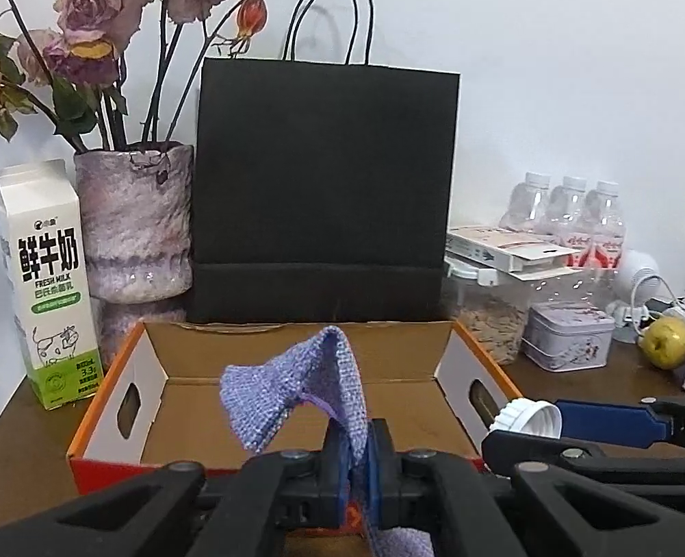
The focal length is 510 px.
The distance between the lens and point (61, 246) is 416 millimeters.
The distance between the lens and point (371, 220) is 504 millimeters.
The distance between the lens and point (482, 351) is 457 millimeters.
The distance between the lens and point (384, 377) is 536 millimeters.
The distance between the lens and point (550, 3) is 571 millimeters.
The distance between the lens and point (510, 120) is 616 millimeters.
